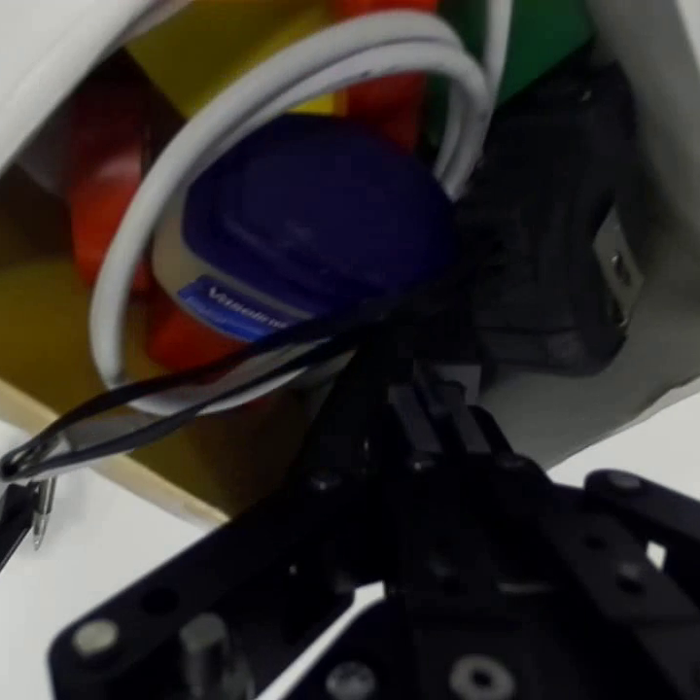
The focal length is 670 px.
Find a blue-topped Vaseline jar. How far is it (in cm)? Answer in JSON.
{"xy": [294, 237], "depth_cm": 14.6}
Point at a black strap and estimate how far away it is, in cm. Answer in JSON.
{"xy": [119, 396], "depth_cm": 15.9}
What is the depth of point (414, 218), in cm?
15.9
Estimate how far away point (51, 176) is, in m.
0.238
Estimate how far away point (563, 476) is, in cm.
38.7
